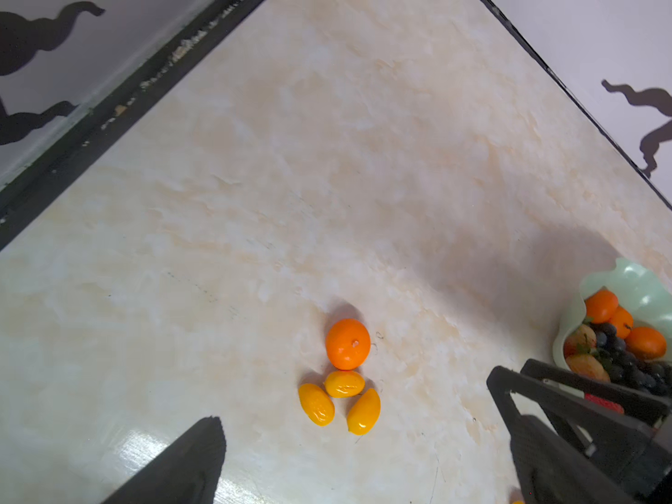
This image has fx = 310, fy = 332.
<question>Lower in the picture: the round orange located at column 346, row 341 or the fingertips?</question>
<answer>The fingertips</answer>
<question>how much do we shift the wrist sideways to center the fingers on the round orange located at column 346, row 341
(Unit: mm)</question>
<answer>Left 14mm</answer>
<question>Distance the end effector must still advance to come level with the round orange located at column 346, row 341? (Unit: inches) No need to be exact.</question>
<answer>6in</answer>
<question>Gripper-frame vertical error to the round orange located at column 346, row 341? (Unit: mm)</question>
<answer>Down 97mm</answer>
